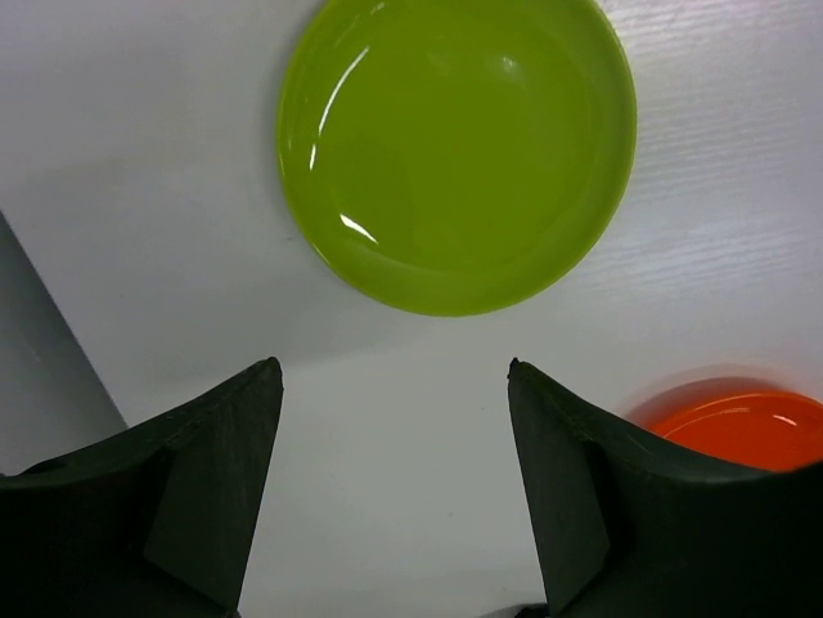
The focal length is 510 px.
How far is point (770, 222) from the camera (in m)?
0.245
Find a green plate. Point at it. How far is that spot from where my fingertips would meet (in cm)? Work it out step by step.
Where the fingertips would meet: pixel (393, 372), depth ≈ 14.9 cm
Green plate: pixel (455, 134), depth ≈ 22.0 cm
Forward = object depth - fingertip depth = 22.0 - 14.9 = 7.1 cm
Right of the fingertips ≈ 2.4 cm
Down from the fingertips ≈ -9.5 cm
Straight-line distance = sqrt(forward^2 + right^2 + down^2) = sqrt(7.1^2 + 2.4^2 + (-9.5)^2) = 12.1 cm
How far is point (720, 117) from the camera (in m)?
0.223
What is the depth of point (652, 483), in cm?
6.0
